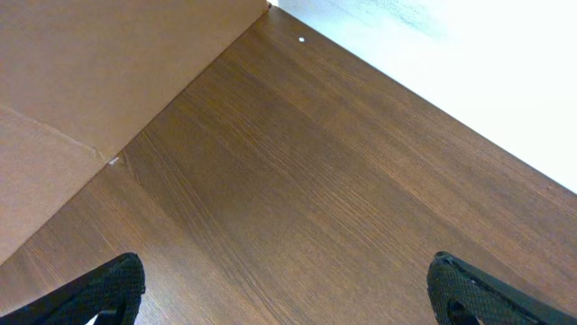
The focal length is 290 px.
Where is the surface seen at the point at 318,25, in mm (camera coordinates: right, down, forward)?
(54, -259, 550)

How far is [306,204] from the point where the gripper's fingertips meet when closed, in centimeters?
36.8

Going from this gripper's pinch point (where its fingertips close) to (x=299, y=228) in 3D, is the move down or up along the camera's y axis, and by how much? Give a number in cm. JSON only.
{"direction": "down", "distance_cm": 6.7}

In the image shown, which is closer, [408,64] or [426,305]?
[426,305]

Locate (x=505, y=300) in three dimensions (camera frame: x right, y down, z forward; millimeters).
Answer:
(48, 30, 64)

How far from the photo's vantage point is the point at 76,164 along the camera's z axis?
0.473 meters

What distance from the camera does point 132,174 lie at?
0.509 meters

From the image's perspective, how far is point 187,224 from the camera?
47.0cm

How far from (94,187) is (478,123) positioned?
0.650 meters

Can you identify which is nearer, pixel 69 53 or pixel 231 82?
pixel 69 53

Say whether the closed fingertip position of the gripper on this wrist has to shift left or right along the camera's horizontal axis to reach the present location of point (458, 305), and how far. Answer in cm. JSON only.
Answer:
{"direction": "right", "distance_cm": 4.8}

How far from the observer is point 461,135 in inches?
18.58

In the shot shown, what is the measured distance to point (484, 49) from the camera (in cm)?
35.4

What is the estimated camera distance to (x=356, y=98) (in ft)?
1.679

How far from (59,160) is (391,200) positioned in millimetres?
515

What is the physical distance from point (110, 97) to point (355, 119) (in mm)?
392

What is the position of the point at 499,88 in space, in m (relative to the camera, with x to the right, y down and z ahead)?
(0.276, -0.099, 0.382)

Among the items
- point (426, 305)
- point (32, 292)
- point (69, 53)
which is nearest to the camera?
point (69, 53)

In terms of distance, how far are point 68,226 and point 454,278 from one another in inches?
23.33

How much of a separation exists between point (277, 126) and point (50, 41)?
0.320 metres

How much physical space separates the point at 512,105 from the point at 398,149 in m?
0.160

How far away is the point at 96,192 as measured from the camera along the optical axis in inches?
19.86

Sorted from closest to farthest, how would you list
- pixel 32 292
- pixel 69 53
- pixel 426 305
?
pixel 69 53 → pixel 426 305 → pixel 32 292

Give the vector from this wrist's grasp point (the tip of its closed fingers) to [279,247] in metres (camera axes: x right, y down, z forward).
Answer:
(-0.015, 0.094, 0.349)

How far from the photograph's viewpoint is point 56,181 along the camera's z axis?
462 mm

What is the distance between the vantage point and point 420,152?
47.0 cm

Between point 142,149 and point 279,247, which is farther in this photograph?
point 142,149
